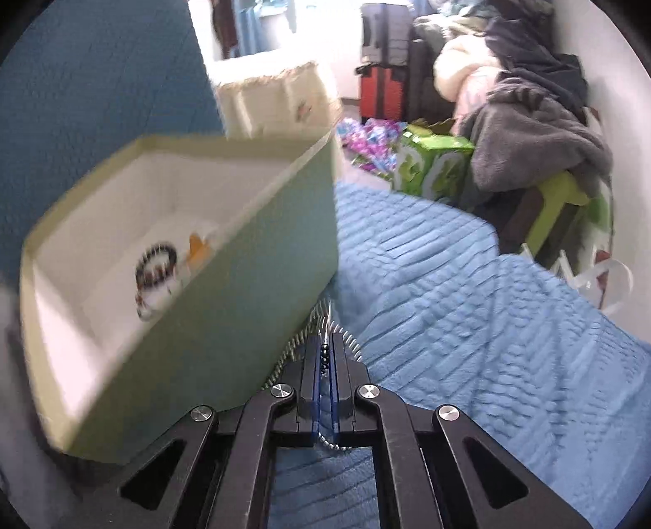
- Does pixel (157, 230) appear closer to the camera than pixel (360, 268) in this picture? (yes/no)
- no
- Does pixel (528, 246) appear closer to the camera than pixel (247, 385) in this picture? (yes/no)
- no
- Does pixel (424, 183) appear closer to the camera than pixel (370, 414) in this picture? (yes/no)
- no
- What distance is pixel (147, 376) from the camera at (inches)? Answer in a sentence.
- Measured from the camera, pixel (147, 376) is 2.4 inches away.
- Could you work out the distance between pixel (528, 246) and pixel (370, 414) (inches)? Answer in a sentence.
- The vector from pixel (528, 246) to pixel (370, 414) has a length of 22.4 inches.
